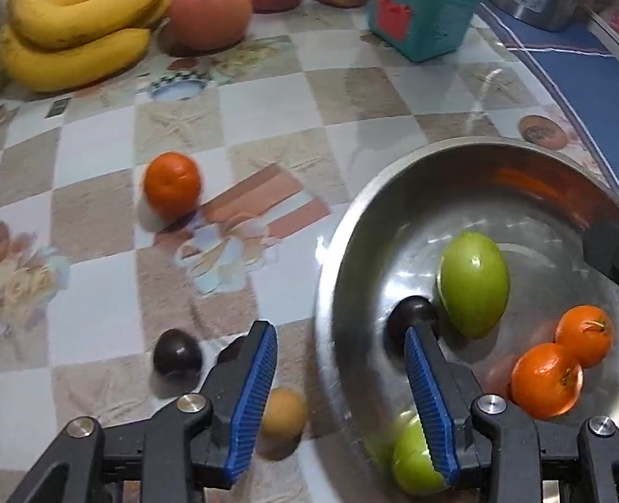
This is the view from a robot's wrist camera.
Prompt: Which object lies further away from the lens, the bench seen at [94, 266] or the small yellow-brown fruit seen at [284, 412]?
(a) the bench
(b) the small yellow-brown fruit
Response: (a) the bench

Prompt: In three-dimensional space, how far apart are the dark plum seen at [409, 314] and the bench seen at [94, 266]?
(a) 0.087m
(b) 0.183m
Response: (b) 0.183m

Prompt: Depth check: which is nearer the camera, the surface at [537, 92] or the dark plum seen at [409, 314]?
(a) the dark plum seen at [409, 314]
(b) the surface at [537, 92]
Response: (a) the dark plum seen at [409, 314]

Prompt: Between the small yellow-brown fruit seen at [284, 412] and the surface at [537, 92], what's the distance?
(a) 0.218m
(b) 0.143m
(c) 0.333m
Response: (c) 0.333m

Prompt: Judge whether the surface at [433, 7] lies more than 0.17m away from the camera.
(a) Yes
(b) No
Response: (a) Yes

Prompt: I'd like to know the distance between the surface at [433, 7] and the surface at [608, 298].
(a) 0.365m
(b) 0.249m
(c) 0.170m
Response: (b) 0.249m

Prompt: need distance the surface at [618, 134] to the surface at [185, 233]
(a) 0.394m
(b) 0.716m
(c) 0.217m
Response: (a) 0.394m

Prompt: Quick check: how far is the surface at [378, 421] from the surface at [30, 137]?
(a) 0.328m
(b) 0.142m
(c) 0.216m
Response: (a) 0.328m

